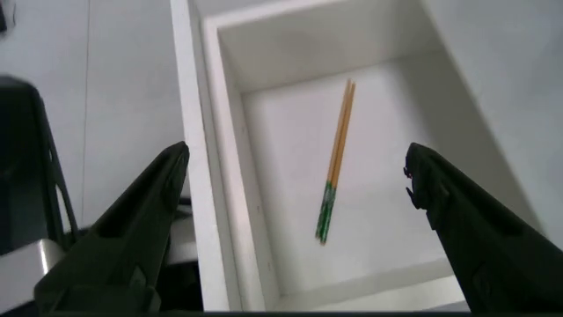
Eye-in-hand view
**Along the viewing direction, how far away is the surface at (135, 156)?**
It's about 86.6 cm away.

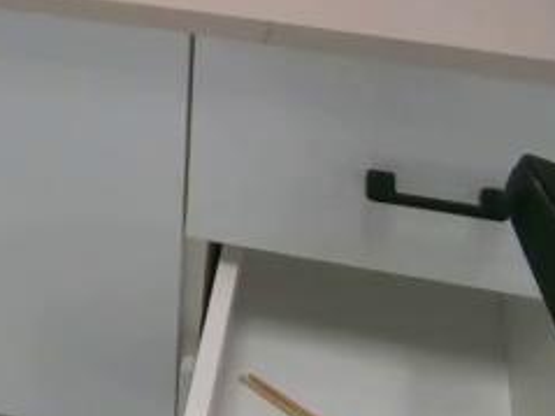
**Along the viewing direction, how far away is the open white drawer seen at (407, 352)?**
It's about 81.4 cm away.

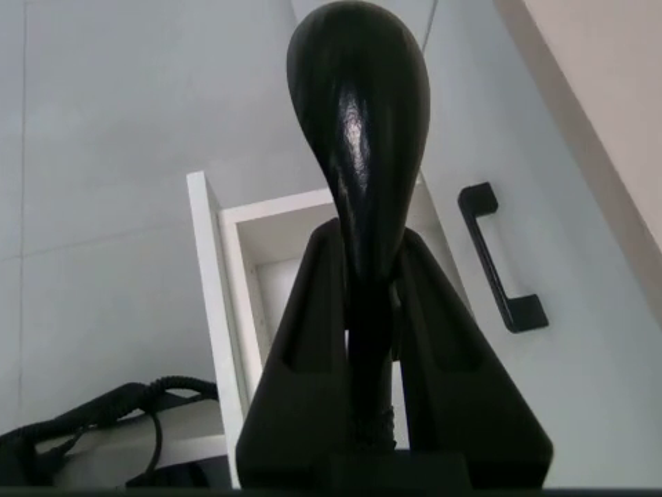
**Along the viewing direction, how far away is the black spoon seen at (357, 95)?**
It's about 10.8 cm away.

